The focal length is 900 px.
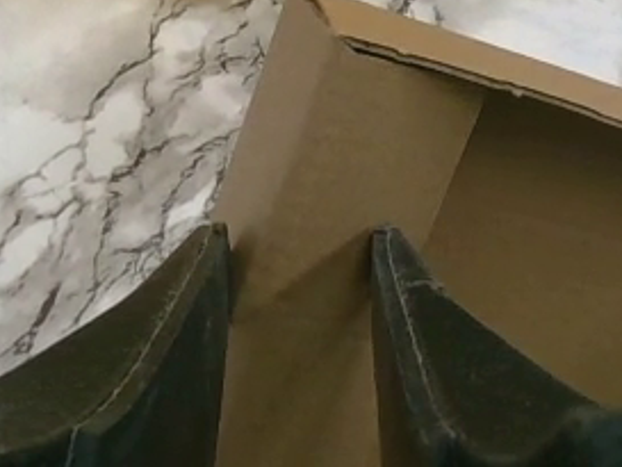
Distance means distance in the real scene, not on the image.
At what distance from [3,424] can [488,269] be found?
0.125 m

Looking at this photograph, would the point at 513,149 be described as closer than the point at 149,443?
No

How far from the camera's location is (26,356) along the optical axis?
219mm

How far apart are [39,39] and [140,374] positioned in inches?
8.05

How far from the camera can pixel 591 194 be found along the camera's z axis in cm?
17.7

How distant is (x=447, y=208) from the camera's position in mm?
172

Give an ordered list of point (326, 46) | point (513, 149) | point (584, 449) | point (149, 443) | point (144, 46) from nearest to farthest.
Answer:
1. point (584, 449)
2. point (149, 443)
3. point (326, 46)
4. point (513, 149)
5. point (144, 46)

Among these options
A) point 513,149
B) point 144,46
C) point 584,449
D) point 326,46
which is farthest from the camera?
point 144,46

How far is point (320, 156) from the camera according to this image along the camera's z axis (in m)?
0.135

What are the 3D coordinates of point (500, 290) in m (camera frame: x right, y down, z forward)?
(0.039, 0.011, 0.185)

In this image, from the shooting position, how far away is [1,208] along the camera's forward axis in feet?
0.773

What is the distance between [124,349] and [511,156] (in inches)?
3.82

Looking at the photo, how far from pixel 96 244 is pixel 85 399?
0.536 ft

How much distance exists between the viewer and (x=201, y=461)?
11.5 centimetres

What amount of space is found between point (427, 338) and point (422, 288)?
1.8cm

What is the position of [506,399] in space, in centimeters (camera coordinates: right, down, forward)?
(1.7, 1.4, 8.0)

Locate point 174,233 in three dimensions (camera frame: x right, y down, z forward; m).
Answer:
(-0.038, 0.000, 0.252)

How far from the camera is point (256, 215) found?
0.143 metres

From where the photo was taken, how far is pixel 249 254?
142 millimetres

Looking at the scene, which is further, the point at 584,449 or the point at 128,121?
the point at 128,121

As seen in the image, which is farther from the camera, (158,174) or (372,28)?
(158,174)

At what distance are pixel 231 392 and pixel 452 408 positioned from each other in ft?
0.246

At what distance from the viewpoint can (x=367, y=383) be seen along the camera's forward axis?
155mm
